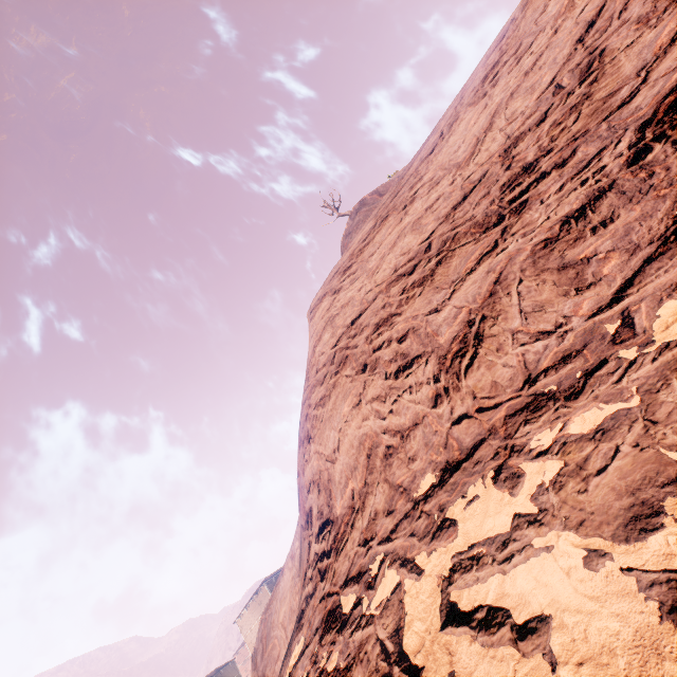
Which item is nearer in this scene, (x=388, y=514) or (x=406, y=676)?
(x=406, y=676)

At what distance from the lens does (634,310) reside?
236 cm

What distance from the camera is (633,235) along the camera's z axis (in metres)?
2.72

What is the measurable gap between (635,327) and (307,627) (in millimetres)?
4931

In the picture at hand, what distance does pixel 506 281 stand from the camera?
3.84 metres

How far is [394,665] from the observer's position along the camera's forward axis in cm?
220

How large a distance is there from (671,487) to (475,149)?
7453mm

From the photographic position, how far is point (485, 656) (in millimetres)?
1638

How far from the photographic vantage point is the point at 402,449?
424cm

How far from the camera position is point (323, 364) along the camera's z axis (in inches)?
315

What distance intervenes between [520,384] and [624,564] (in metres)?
1.81

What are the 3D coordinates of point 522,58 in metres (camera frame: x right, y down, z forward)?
(3.84, -5.85, 7.08)

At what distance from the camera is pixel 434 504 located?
308 cm

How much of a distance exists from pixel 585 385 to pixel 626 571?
1.29 m

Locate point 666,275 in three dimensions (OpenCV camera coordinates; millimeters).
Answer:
(2225, -426, 2293)

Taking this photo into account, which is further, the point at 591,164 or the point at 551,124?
the point at 551,124

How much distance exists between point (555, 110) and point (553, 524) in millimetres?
5950

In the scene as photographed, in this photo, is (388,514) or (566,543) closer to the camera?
(566,543)

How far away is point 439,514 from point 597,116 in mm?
4939

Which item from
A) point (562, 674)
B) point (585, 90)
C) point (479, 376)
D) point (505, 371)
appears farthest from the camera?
point (585, 90)

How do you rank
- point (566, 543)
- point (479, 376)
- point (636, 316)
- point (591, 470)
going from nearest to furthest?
1. point (566, 543)
2. point (591, 470)
3. point (636, 316)
4. point (479, 376)

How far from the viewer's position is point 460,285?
4.68 metres

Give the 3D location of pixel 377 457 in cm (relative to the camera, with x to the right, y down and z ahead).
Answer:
(54, 165, 469)
